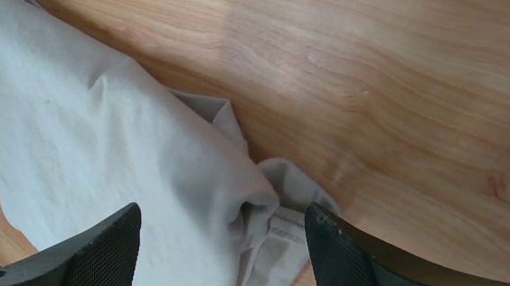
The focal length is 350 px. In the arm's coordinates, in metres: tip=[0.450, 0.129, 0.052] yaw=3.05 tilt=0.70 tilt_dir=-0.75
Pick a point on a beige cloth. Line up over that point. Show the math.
Beige cloth: at (89, 137)
Where the gripper would land: (223, 213)
Error right in the image ≈ -0.094 m
Error up in the image ≈ 0.011 m
Image right, in the arm's axes = (cos(yaw), sin(yaw)) = (cos(3.05), sin(3.05)) = (-0.996, 0.091)
Image up, in the arm's axes = (-sin(yaw), cos(yaw)) = (-0.091, -0.996)
Move = error right × image right + error up × image up = -0.094 × (-0.996, 0.091) + 0.011 × (-0.091, -0.996) = (0.093, -0.020) m
Goal = tip + move = (0.450, 0.129) + (0.093, -0.020) = (0.543, 0.109) m
Length of the move = √(0.093² + (-0.020)²) = 0.095 m
Lined up before moving (within 0.02 m)? 0.095 ≥ 0.02, so no
